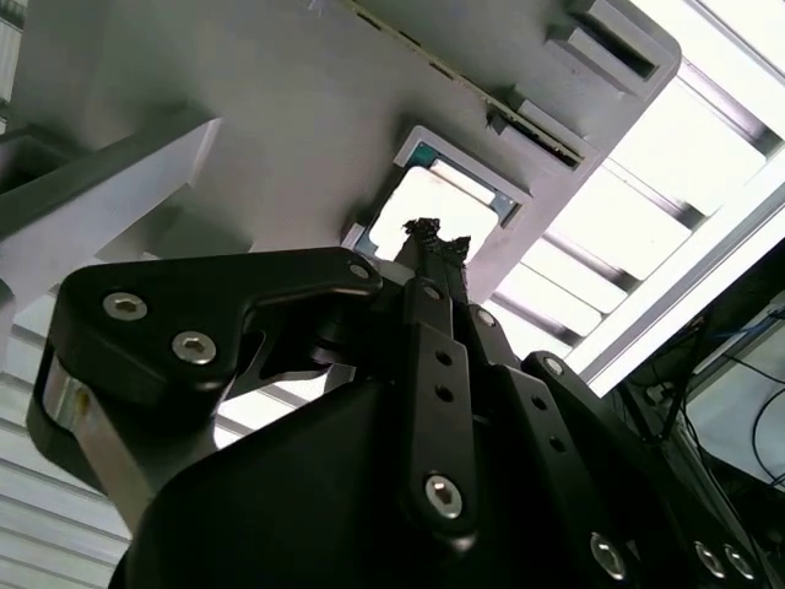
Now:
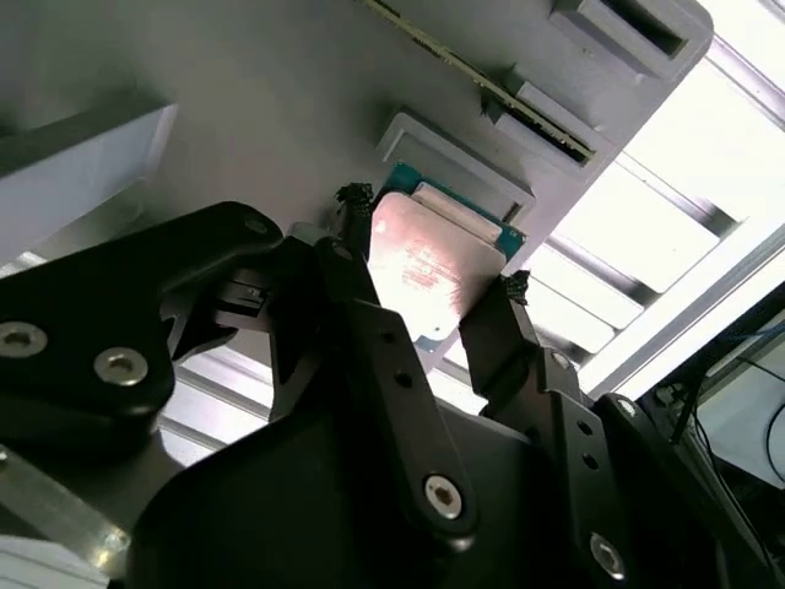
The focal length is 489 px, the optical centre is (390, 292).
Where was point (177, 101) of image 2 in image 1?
[222, 115]
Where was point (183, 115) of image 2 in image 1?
[227, 127]
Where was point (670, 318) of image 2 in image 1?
[650, 303]
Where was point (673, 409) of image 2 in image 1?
[663, 406]
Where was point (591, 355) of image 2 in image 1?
[582, 338]
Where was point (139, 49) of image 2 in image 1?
[191, 71]
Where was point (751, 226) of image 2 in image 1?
[717, 220]
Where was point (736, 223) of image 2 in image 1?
[705, 218]
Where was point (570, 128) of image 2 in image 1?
[563, 137]
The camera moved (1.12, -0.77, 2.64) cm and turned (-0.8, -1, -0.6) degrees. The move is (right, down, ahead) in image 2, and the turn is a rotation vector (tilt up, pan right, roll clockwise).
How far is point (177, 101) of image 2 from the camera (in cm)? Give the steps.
In image 1: (222, 115)
Lens distortion: small
Corrected for the turn = (222, 115) rotated by (0.8, 1, 0.6) degrees = (233, 107)
Shift in x = 233 − 177 = 56 px
Pixels from centre = 233 − 390 = -157 px
Depth = (focal length × move right − pixels from centre × move ahead) / shift = (489 × 1.12 − (-157) × 2.64) / 56 = (547.68 − (-414.48)) / 56 = 962.16 / 56 = 17.2 cm
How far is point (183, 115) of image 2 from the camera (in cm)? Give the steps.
In image 1: (227, 127)
Lens distortion: small
Corrected for the turn = (227, 127) rotated by (0.8, 1, 0.6) degrees = (237, 119)
Shift in x = 237 − 183 = 54 px
Pixels from centre = 237 − 390 = -153 px
Depth = (focal length × move right − pixels from centre × move ahead) / shift = (489 × 1.12 − (-153) × 2.64) / 54 = (547.68 − (-403.92)) / 54 = 951.6 / 54 = 17.6 cm
